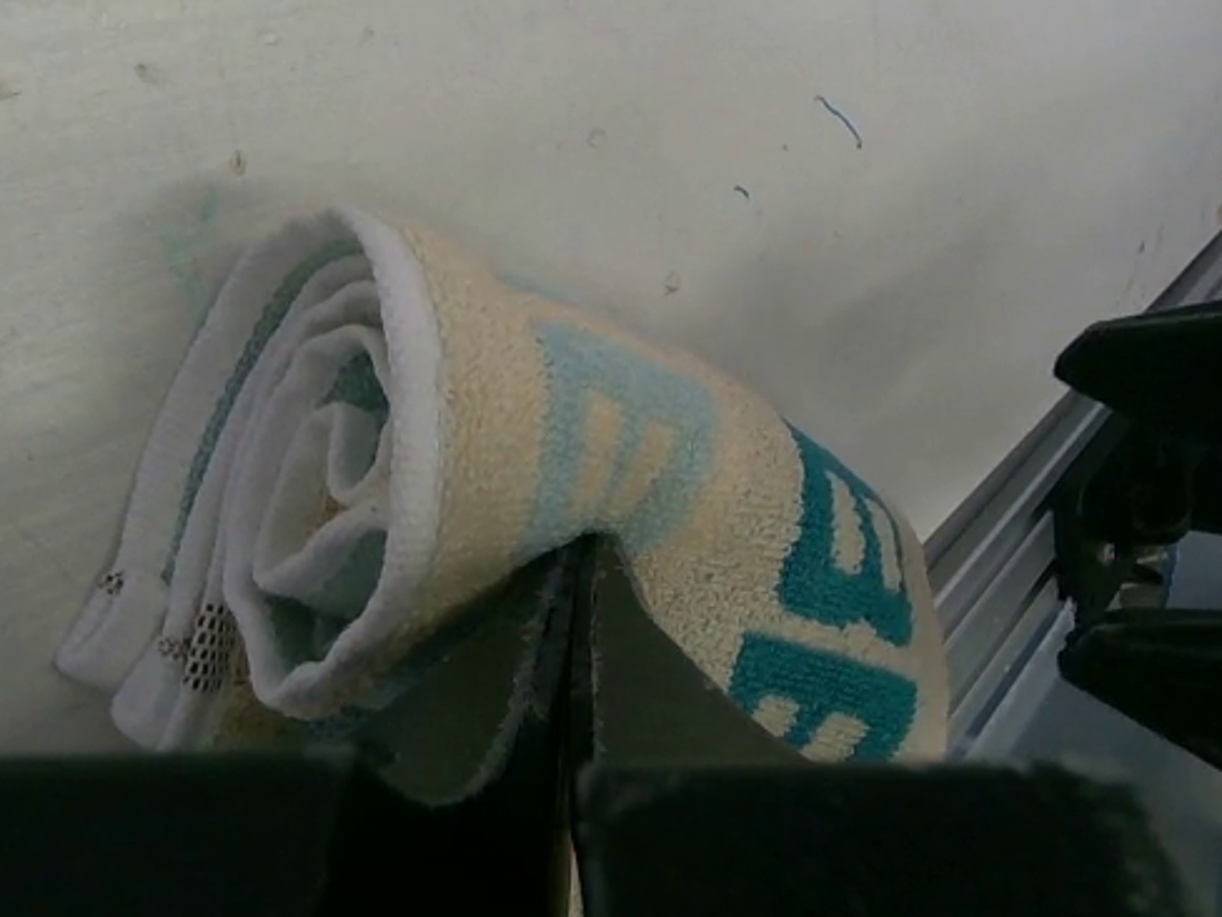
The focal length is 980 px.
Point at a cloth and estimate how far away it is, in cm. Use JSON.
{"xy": [391, 424], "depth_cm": 11.6}
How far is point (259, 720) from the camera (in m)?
0.138
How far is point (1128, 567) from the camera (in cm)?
41.8
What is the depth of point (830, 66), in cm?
24.0
